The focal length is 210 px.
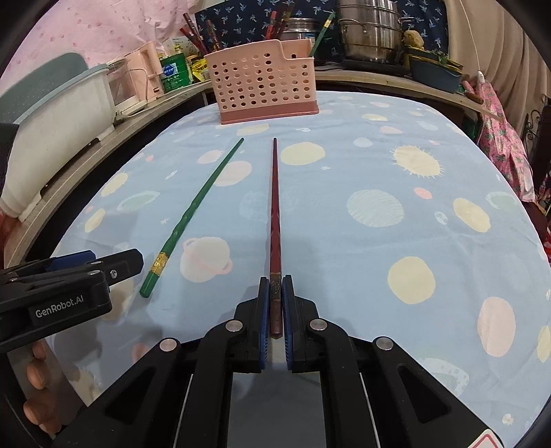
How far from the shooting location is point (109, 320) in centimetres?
12.2

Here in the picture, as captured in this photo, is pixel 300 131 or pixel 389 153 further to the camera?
pixel 300 131

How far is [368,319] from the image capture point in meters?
0.10

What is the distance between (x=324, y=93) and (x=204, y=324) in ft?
1.74

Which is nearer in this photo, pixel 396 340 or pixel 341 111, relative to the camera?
pixel 396 340

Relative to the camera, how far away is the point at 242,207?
183 millimetres

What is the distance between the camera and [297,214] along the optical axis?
16.8 cm

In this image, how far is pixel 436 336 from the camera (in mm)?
87

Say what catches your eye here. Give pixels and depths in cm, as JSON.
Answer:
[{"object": "green chopstick", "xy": [187, 216], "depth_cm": 18.4}, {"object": "holder", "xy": [265, 82], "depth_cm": 29.3}, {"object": "dark red chopstick", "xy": [274, 214], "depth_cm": 16.6}]

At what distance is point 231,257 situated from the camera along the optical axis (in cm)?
14.9

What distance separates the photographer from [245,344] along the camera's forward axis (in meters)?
0.07

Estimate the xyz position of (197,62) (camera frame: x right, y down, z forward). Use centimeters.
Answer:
(-39.4, -84.1, 75.7)

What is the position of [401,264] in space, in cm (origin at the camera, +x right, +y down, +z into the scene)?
(8.2, 2.2, 12.3)

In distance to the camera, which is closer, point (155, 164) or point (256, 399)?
point (256, 399)

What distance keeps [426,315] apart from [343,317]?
53 millimetres

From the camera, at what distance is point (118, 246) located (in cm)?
17.8

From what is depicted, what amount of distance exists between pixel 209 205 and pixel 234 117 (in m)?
0.24

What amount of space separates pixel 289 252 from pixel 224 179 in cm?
12.0
